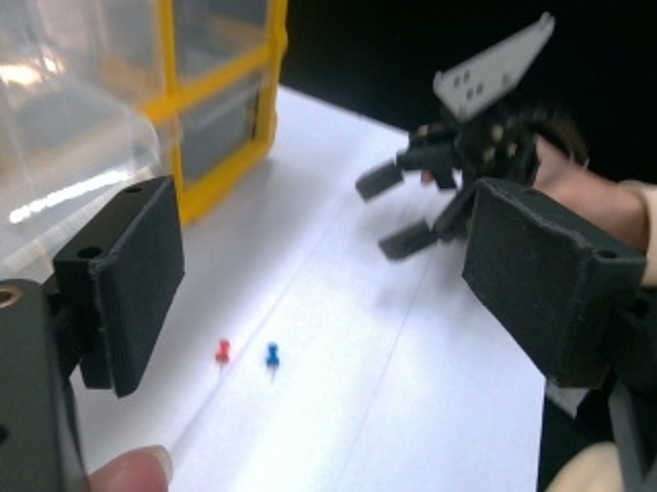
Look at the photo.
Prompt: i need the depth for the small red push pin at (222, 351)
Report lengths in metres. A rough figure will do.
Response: Roughly 0.30 metres from the viewpoint.

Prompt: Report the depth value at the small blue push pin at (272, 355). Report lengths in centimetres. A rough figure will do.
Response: The camera is 30 centimetres from the small blue push pin at (272, 355).

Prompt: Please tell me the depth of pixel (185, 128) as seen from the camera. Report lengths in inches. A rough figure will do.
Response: 12 inches or so.

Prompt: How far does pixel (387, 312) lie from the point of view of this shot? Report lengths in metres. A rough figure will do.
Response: I'd say 0.35 metres.

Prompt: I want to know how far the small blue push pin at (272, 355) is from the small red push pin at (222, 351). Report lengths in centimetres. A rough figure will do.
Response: Just about 3 centimetres.

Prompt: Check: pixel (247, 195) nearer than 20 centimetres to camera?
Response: no

